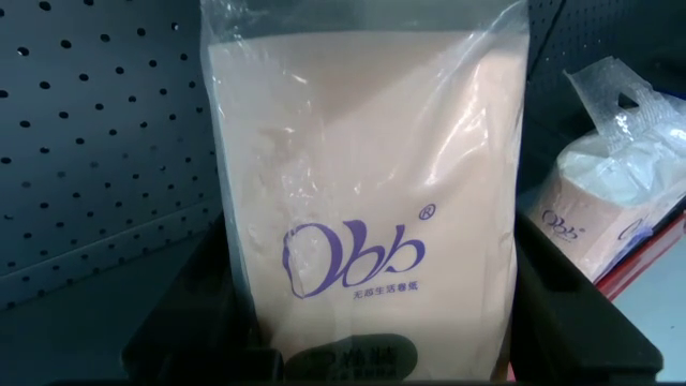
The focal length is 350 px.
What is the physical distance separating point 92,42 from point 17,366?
11.90 inches

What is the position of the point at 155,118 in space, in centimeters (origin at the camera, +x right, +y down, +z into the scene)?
(-17.7, -7.5, 33.1)

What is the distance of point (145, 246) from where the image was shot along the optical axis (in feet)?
1.340

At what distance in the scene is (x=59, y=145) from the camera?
30.2 centimetres

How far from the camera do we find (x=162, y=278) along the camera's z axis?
39.4cm

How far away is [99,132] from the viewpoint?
0.313 meters

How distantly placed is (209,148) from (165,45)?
0.112m

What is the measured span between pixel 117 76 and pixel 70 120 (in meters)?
0.055

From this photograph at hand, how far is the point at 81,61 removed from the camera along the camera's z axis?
275 mm

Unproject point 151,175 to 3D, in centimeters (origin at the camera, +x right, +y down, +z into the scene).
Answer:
(-19.8, -2.4, 36.3)

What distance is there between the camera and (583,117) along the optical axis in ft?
2.147

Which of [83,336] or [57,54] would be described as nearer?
[57,54]

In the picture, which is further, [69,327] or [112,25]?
[69,327]

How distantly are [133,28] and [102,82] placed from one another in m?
0.052

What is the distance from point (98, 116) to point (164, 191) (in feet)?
0.336

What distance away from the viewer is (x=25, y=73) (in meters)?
0.261

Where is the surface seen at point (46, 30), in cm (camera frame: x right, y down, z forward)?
(-21.5, -12.1, 25.3)

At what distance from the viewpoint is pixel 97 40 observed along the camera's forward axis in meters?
0.272

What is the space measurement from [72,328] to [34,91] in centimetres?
23.2

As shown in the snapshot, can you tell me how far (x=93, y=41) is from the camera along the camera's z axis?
0.271m
